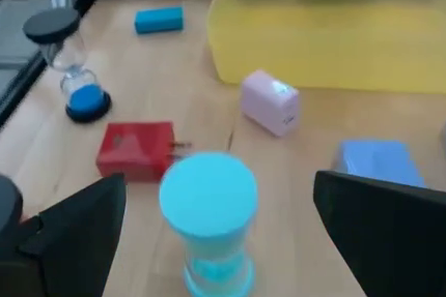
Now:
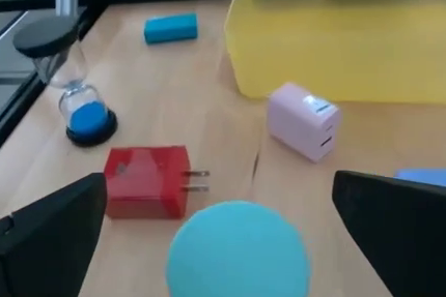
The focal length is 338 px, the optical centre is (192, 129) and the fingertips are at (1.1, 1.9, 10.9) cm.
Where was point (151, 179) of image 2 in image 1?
[143, 149]
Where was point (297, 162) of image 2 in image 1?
[265, 137]
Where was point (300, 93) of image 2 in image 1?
[268, 79]
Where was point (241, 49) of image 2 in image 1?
[221, 40]
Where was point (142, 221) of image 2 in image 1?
[135, 185]
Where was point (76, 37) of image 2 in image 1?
[77, 26]
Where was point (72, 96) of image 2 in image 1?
[73, 79]
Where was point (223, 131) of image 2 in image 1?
[204, 111]
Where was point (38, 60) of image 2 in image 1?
[45, 46]
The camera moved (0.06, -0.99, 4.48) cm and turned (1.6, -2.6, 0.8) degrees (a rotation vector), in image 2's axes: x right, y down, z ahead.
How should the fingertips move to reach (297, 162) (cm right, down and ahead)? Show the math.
Same point in image 1: (265, 137)
Lens distortion: small
Without the rotation = (265, 137) rotated by (-1.6, 2.6, -0.8) degrees = (281, 145)
Disparity in y = 145 - 162 = -17 px
Pixels from centre = 145 - 129 = 16 px
Depth = (focal length * move down - pixels from centre * move ahead) / disparity = (338 * (-0.99) - 16 * 4.48) / (-17) = (-334.62 - 71.68) / (-17) = -406.3 / (-17) = 23.9 cm
Right of the camera = (x - centre x) * depth / focal length = (297 - 192) * 23.9 / 338 = 7.4 cm
Down from the camera = (y - centre y) * depth / focal length = (162 - 129) * 23.9 / 338 = 2.3 cm
From the fingertips = (right, down, depth) - fingertips = (7.4, 2.3, 23.9) - (1.1, 1.9, 10.9) = (6.3, 0.4, 13.0) cm
Would the fingertips close on that exact spot? no
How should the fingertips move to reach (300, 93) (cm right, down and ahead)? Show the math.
Same point in image 1: (268, 79)
Lens distortion: small
Without the rotation = (268, 79) rotated by (-1.6, 2.6, -0.8) degrees = (283, 87)
Disparity in x = 283 - 300 = -17 px
Pixels from centre = 283 - 192 = 91 px
Depth = (focal length * move right - pixels from centre * move ahead) / disparity = (338 * 0.06 - 91 * 4.48) / (-17) = (20.28 - 407.68) / (-17) = -387.4 / (-17) = 22.8 cm
Right of the camera = (x - centre x) * depth / focal length = (300 - 192) * 22.8 / 338 = 7.3 cm
Down from the camera = (y - centre y) * depth / focal length = (93 - 129) * 22.8 / 338 = -2.4 cm
From the fingertips = (right, down, depth) - fingertips = (7.3, -2.4, 22.8) - (1.1, 1.9, 10.9) = (6.2, -4.3, 11.9) cm
Would the fingertips close on that exact spot? no
